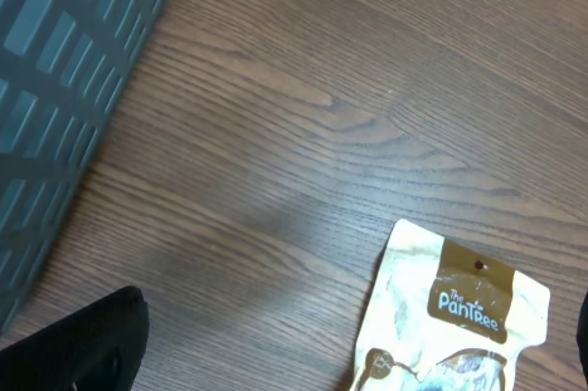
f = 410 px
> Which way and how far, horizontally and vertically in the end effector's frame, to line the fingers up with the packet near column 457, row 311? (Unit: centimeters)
Move the gripper 8.2 centimeters to the right and 18.0 centimeters down.
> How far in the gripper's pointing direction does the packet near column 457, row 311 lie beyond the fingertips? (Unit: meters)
0.175 meters from the fingertips.
